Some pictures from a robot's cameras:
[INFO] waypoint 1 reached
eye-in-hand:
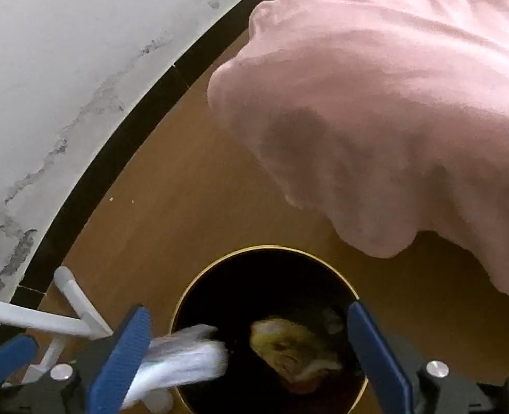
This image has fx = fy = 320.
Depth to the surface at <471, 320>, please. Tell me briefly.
Roughly 48.4 cm from the viewpoint.

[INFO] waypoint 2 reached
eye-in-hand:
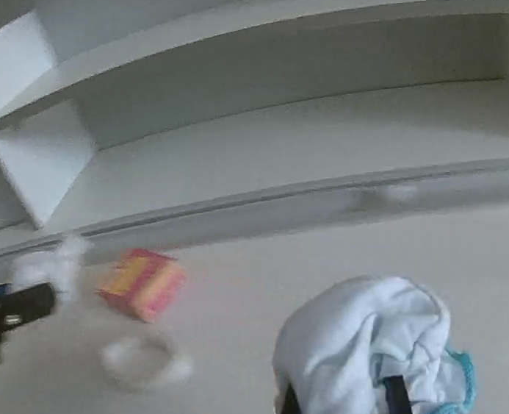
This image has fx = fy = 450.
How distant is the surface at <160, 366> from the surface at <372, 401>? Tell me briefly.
That's roughly 17.1 cm.

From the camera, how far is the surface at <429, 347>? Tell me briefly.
Around 11.3 cm.

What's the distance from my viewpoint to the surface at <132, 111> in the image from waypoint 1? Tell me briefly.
Depth: 87.6 cm.

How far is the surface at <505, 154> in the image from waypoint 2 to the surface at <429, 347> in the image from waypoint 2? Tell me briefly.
24.4 cm

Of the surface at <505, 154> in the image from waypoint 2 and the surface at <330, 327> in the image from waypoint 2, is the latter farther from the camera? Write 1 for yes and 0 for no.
0

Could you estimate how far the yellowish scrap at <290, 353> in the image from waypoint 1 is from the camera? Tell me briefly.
Roughly 48.6 cm from the viewpoint.

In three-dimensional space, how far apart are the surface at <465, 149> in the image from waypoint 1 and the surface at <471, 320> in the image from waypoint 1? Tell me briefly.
Straight line: 49.8 cm.

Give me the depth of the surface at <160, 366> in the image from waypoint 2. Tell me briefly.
Approximately 24.1 cm.

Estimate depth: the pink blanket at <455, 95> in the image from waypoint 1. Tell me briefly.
The pink blanket at <455, 95> in the image from waypoint 1 sits about 17.1 cm away.

